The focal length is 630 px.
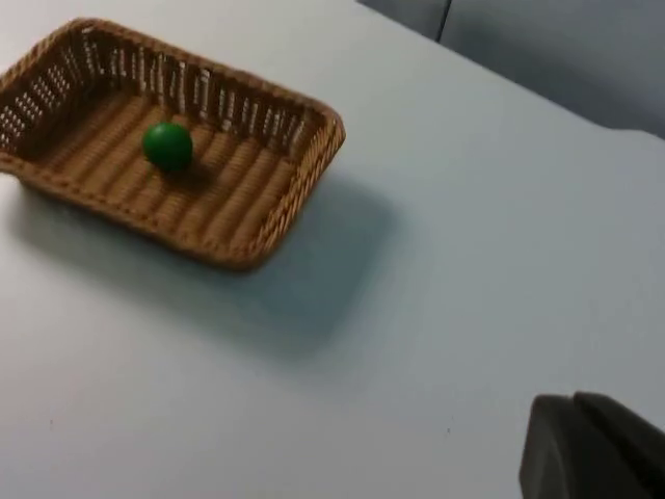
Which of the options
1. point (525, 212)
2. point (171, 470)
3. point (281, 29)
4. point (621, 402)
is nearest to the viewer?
point (171, 470)

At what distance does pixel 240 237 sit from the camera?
55.3cm

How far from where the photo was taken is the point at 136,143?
0.598m

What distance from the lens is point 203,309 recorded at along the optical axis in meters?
0.520

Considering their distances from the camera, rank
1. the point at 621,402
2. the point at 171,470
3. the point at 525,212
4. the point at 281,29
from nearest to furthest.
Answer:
the point at 171,470 < the point at 621,402 < the point at 525,212 < the point at 281,29

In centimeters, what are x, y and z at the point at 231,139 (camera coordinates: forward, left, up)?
(61.3, 9.7, 12.4)

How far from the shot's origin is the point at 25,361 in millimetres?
479

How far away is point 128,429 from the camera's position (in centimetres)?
46.1

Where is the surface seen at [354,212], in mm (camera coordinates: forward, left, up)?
(593, -22, 52)

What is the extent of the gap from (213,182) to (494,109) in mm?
319

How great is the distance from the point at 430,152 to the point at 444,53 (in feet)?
0.511

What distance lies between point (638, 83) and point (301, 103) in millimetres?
398

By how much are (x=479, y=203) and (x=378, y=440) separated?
0.859 ft

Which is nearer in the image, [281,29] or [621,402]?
[621,402]

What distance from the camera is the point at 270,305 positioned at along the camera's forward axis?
1.739 ft

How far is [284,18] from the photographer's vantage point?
0.727m

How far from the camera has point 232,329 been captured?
513 mm

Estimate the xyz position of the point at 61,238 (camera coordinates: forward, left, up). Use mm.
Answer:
(538, 227, 24)

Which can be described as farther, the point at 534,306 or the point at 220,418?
the point at 534,306

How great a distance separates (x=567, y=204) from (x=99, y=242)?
0.443 m

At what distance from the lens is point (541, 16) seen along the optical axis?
72.3 cm

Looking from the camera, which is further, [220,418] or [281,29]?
[281,29]

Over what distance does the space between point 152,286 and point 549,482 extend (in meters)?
0.459
